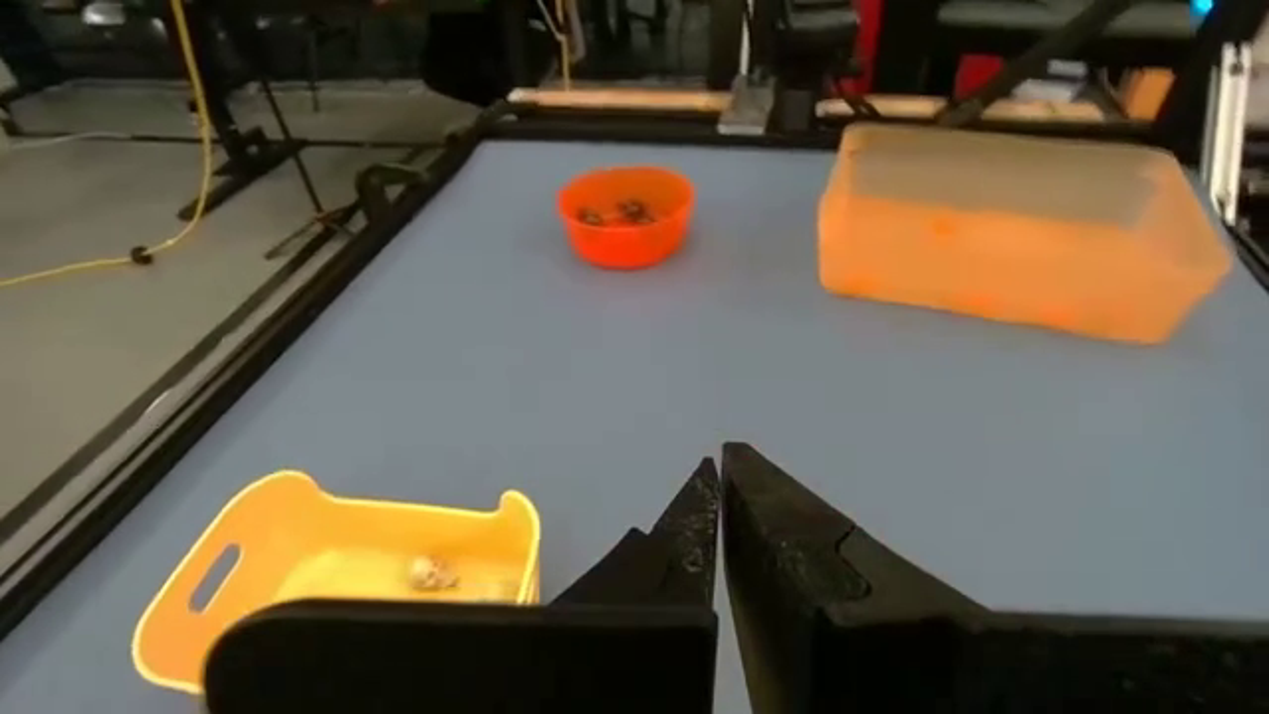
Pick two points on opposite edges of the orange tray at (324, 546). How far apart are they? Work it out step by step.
Actual span ≈ 16.3 cm
Edges: (147, 607), (530, 503)
Span in the image = √((530 − 147)² + (607 − 503)²) = 397 px
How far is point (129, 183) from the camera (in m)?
2.788
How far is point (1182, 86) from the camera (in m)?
0.597
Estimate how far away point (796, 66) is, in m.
0.654
